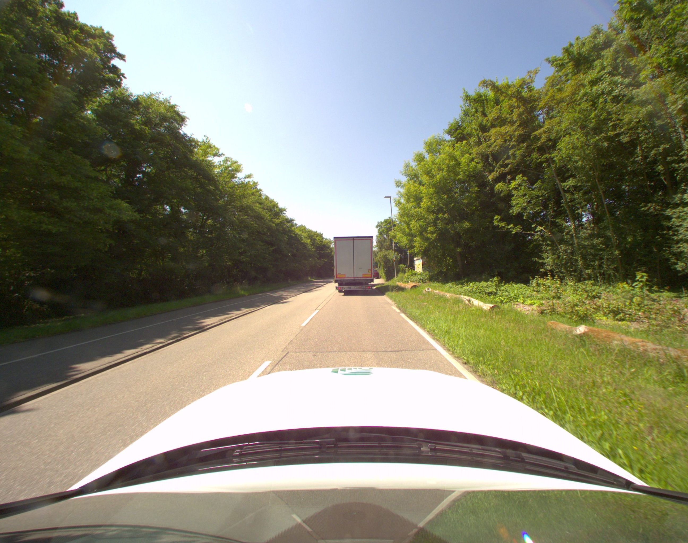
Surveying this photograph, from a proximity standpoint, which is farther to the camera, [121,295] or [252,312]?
[121,295]

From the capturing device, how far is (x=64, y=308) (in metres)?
13.8

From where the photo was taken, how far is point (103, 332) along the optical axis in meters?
8.37

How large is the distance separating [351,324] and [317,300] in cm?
747

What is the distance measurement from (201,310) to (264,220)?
2048 centimetres

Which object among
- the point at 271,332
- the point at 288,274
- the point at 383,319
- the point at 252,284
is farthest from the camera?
the point at 288,274

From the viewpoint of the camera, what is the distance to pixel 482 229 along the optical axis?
53.8ft

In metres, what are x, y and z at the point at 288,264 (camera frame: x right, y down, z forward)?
(-10.89, -0.93, 46.10)

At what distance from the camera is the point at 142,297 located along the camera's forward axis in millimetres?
17407

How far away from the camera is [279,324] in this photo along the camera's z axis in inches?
319

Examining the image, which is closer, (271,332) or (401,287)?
(271,332)

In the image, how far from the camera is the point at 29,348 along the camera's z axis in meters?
6.56

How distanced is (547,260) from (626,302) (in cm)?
715

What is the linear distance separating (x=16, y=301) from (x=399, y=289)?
1905 cm

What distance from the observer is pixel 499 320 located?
621cm

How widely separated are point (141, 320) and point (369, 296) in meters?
10.8

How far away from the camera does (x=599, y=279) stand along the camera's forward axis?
10989 mm

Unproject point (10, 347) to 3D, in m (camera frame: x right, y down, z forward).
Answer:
(-8.73, 1.99, 6.64)

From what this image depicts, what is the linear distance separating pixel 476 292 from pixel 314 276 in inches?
2378

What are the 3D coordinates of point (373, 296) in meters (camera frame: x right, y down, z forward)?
(1.52, 1.57, 15.64)

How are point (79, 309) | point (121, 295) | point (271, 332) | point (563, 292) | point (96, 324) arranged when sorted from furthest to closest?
point (121, 295)
point (79, 309)
point (563, 292)
point (96, 324)
point (271, 332)

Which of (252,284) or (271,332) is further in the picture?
(252,284)

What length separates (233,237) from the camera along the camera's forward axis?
915 inches
